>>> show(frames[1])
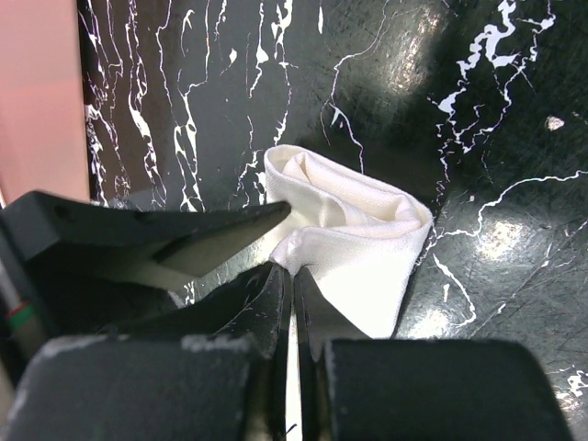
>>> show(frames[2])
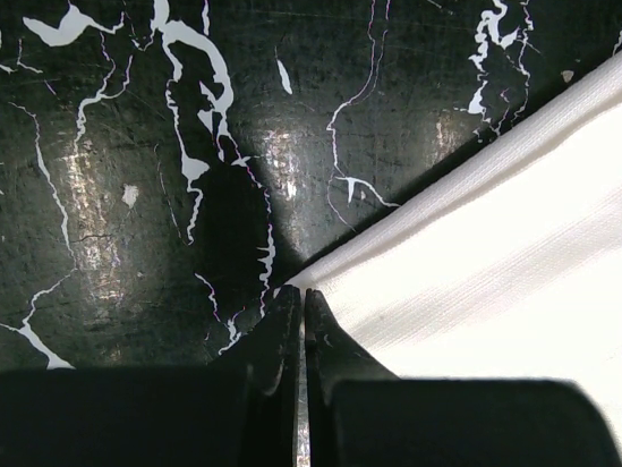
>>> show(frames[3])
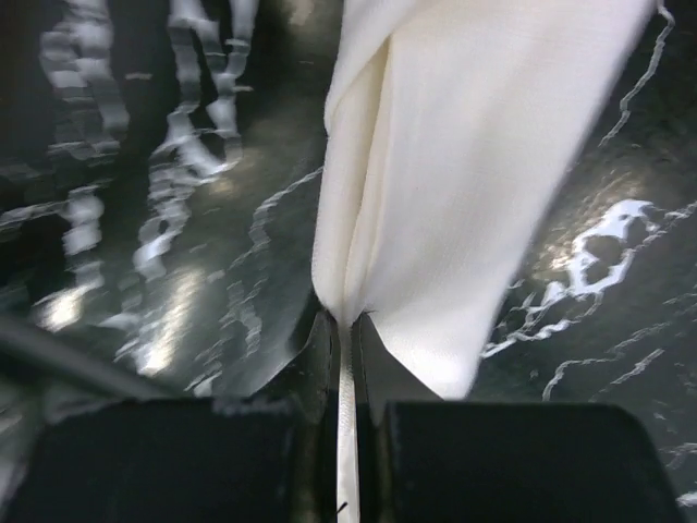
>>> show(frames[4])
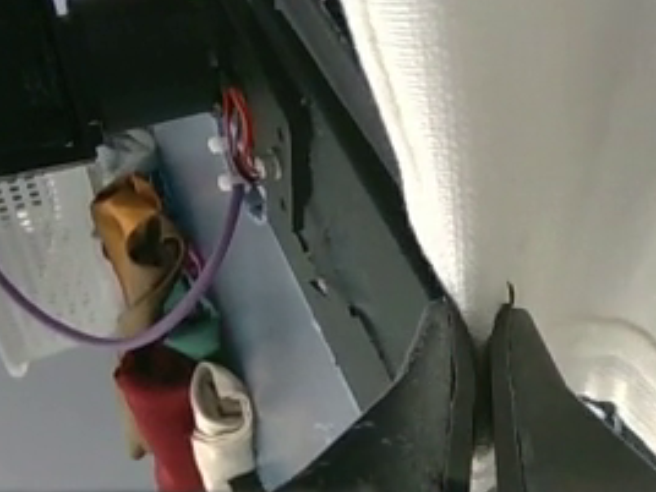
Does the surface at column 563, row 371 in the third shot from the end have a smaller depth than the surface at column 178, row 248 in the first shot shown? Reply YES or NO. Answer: NO.
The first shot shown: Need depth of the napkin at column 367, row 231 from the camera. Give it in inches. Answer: 6.0 inches.
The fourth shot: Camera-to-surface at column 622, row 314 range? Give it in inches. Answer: 6.5 inches.
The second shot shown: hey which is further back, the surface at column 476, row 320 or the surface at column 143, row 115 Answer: The surface at column 476, row 320.
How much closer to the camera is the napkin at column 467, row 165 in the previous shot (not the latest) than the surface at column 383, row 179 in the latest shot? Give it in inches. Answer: 7.4 inches.
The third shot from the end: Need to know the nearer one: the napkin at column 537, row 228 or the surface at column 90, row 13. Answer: The surface at column 90, row 13.
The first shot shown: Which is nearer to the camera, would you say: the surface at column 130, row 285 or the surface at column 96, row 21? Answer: The surface at column 130, row 285.
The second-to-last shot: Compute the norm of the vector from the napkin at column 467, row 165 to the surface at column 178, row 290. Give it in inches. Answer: 5.6 inches.
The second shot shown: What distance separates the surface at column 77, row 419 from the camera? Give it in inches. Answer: 1.2 inches.
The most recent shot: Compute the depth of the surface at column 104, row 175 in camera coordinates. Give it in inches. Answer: 34.0 inches.
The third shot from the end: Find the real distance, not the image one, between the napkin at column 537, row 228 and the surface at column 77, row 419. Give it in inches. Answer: 6.5 inches.
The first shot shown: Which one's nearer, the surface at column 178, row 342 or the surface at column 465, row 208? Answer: The surface at column 178, row 342.
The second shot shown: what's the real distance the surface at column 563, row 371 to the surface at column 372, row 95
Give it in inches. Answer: 5.6 inches.
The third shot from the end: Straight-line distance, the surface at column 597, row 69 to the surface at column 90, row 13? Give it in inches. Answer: 6.4 inches.
